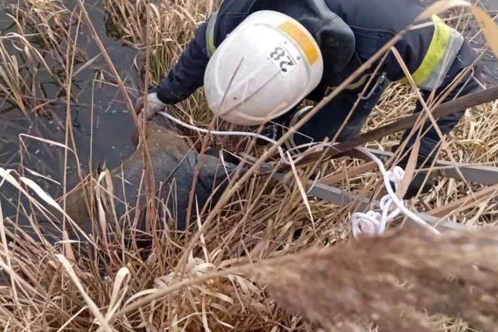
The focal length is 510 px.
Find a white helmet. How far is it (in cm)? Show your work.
Location: (263, 69)
Edges: (212, 110), (308, 32)
Size in the image = √((308 − 212)² + (110 − 32)²) = 124 px
Actual size ≈ 27.6 cm
Depth = focal length × actual size ÷ size in the image = 510 × 27.6 ÷ 124 = 113.5 cm
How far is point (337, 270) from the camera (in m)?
0.557
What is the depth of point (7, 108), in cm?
205.9
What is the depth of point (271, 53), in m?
1.115
